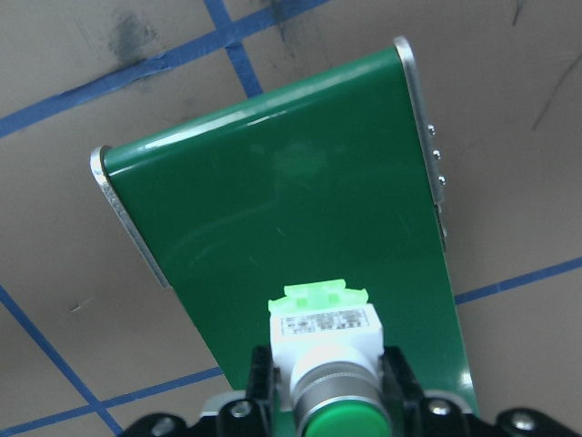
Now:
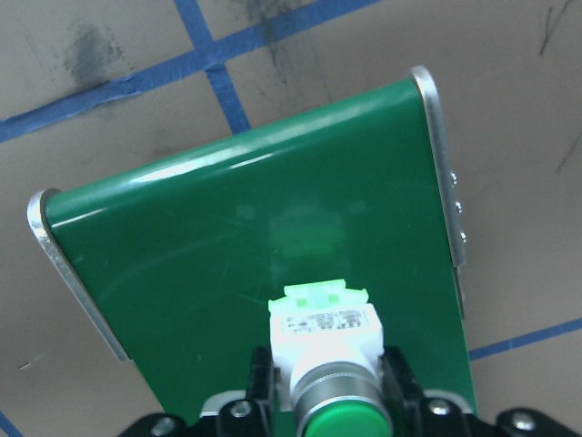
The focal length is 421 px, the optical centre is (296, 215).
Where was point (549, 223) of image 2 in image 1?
[528, 176]
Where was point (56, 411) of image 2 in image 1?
[102, 350]
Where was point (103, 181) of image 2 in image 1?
[148, 137]
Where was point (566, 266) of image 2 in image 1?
[545, 215]
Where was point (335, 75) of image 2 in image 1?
[335, 48]
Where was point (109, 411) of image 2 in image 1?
[147, 350]
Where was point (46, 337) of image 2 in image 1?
[94, 283]
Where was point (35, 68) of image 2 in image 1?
[85, 49]
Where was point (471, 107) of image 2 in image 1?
[454, 73]
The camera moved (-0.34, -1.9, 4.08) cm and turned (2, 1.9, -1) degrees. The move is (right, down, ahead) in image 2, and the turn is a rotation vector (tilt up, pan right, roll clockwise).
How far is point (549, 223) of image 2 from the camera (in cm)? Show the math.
In image 1: (528, 176)
Lens distortion: small
Without the rotation = (528, 176) rotated by (-2, -1.9, 1) degrees = (510, 195)
Parallax in x = 510 - 549 = -39 px
Pixels from centre = 510 - 296 = 214 px
Depth = (focal length * move right - pixels from centre * move ahead) / parallax = (421 * (-0.34) - 214 * 4.08) / (-39) = (-143.14 - 873.12) / (-39) = -1016.26 / (-39) = 26.1 cm
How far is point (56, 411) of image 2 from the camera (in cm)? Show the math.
In image 1: (102, 350)
Lens distortion: small
Without the rotation = (102, 350) rotated by (-2, -1.9, 1) degrees = (80, 365)
Parallax in y = 365 - 411 = -46 px
Pixels from centre = 365 - 215 = 150 px
Depth = (focal length * move down - pixels from centre * move ahead) / parallax = (421 * (-1.9) - 150 * 4.08) / (-46) = (-799.9 - 612) / (-46) = -1411.9 / (-46) = 30.7 cm
